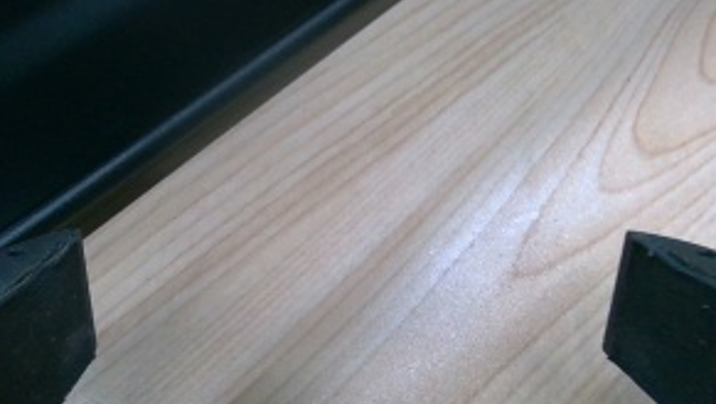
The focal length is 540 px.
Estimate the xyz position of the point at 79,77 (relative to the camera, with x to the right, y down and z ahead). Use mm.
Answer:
(-132, -60, 242)

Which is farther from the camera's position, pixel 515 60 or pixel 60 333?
pixel 515 60

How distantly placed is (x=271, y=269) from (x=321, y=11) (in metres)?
0.127

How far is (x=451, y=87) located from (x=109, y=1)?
0.611 ft

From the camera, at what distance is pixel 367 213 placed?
208mm

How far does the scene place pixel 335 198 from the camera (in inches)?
8.39

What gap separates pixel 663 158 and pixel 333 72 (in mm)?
138

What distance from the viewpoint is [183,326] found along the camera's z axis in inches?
7.35

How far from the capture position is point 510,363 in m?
0.172

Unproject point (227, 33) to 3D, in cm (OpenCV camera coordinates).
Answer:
(-6.2, -7.9, 24.8)

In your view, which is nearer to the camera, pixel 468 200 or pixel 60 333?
pixel 60 333

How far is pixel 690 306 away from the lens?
0.084 m

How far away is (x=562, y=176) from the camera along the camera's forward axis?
0.210 m

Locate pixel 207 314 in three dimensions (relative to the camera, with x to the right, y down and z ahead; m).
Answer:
(-0.055, 0.041, 0.189)

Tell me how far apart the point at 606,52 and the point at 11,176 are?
25.9cm

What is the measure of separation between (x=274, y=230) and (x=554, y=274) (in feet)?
0.332

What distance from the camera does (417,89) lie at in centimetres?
24.2

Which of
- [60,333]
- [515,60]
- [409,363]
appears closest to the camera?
[60,333]

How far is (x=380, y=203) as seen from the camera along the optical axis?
8.27 inches

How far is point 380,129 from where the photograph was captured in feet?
0.759

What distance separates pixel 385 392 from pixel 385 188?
0.079m

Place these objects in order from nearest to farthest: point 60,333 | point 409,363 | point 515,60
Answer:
point 60,333 < point 409,363 < point 515,60

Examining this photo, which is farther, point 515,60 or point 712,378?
point 515,60
